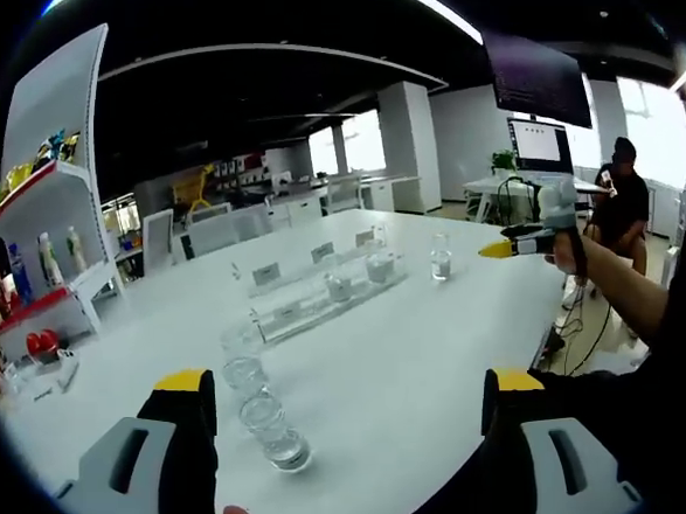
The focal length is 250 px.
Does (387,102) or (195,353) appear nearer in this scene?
(195,353)

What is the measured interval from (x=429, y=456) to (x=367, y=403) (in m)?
0.101

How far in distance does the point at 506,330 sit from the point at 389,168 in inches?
189.57

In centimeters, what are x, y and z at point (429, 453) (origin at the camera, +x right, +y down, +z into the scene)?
(8.3, 19.4, 17.5)

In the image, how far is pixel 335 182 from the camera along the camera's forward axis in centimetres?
288.3

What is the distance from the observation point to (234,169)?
5.079m

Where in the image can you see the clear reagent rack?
(317, 290)

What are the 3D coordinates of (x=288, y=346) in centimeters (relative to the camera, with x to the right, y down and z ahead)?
(-9.0, 14.7, 38.1)

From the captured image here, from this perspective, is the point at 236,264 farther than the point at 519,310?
Yes

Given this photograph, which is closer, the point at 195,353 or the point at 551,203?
the point at 551,203

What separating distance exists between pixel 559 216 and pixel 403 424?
0.370 m

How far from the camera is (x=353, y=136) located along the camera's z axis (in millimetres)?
5480

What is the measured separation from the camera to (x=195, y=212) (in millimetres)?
2078

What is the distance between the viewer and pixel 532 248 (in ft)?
1.028

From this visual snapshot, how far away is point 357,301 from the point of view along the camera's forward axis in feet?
1.585

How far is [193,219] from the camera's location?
1994 millimetres

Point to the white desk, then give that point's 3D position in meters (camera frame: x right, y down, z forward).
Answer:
(434,353), at (0.127, 0.136, 0.313)

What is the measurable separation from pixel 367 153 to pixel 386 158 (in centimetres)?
86.2

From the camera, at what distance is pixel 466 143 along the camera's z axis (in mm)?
4317
